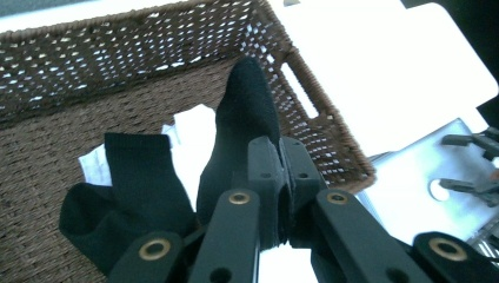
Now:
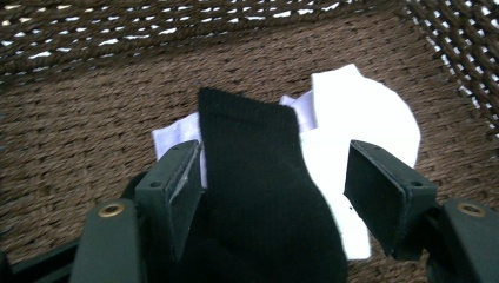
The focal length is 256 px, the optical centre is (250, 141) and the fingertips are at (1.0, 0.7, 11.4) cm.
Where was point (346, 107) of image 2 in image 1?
[197, 131]
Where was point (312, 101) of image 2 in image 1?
[176, 131]
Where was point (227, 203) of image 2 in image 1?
[127, 193]
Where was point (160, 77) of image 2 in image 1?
[79, 119]
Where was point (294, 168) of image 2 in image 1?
[166, 169]
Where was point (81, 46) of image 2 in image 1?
[14, 103]
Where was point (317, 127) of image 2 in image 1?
[180, 144]
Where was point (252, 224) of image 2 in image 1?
[141, 202]
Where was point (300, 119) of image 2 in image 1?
[172, 140]
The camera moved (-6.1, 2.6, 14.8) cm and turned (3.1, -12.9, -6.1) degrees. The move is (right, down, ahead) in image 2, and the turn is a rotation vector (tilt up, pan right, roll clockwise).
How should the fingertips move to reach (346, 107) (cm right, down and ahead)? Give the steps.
Match in image 1: (197, 131)
Lens distortion: small
Without the rotation = (197, 131) rotated by (-3.1, 12.9, 6.1) degrees = (256, 143)
Disparity in x = 256 - 346 = -90 px
Pixels from centre = 256 - 250 = 6 px
Depth = (focal length * move right - pixels from centre * move ahead) / disparity = (256 * (-6.1) - 6 * 14.8) / (-90) = (-1561.6 - 88.8) / (-90) = -1650.4 / (-90) = 18.3 cm
Right of the camera = (x - centre x) * depth / focal length = (346 - 250) * 18.3 / 256 = 6.9 cm
Down from the camera = (y - centre y) * depth / focal length = (107 - 141) * 18.3 / 256 = -2.4 cm
From the fingertips = (right, down, depth) - fingertips = (6.9, -2.4, 18.3) - (1.0, 0.7, 11.4) = (5.9, -3.1, 6.9) cm
Would closing now pinch that exact spot? no
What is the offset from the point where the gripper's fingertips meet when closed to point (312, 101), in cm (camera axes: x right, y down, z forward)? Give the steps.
Match in image 1: (176, 131)
Lens distortion: small
Without the rotation = (176, 131) rotated by (-3.1, 12.9, 6.1) degrees = (236, 140)
Disparity in x = 236 - 312 = -76 px
Pixels from centre = 236 - 250 = -14 px
Depth = (focal length * move right - pixels from centre * move ahead) / disparity = (256 * (-6.1) - (-14) * 14.8) / (-76) = (-1561.6 - (-207.2)) / (-76) = -1354.4 / (-76) = 17.8 cm
Right of the camera = (x - centre x) * depth / focal length = (312 - 250) * 17.8 / 256 = 4.3 cm
Down from the camera = (y - centre y) * depth / focal length = (101 - 141) * 17.8 / 256 = -2.8 cm
From the fingertips = (right, down, depth) - fingertips = (4.3, -2.8, 17.8) - (1.0, 0.7, 11.4) = (3.3, -3.5, 6.4) cm
Would closing now pinch that exact spot? no
